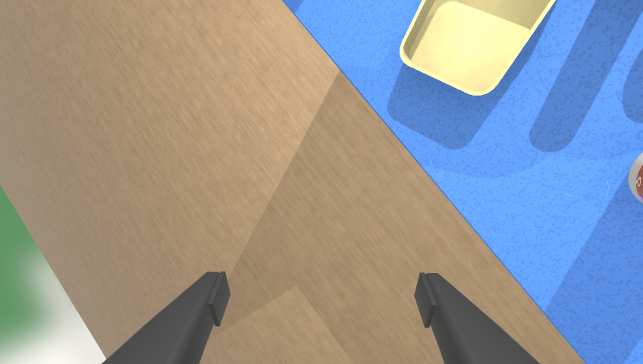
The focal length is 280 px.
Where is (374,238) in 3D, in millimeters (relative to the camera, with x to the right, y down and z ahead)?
(209, 225, 1106)

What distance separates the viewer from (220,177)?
57.42 inches

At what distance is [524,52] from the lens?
0.841 feet

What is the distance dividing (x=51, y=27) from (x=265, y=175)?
77.82 inches

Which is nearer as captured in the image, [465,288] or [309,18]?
[309,18]

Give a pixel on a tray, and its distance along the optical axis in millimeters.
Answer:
(470, 39), 271 millimeters

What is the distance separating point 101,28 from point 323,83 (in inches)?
59.56

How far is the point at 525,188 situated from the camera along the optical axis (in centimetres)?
28.3

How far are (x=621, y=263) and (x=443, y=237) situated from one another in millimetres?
735

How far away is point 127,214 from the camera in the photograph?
2062 mm

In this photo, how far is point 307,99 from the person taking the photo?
1093 millimetres

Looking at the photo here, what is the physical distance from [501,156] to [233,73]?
1206 mm

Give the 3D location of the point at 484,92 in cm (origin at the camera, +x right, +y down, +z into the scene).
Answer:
(14.8, -8.1, 25.2)

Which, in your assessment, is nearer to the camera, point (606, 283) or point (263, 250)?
point (606, 283)

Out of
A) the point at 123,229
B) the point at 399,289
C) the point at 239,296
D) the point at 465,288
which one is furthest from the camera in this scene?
the point at 123,229

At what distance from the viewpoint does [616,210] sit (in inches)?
9.97

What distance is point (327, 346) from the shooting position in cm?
139.0

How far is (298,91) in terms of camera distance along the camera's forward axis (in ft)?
3.62
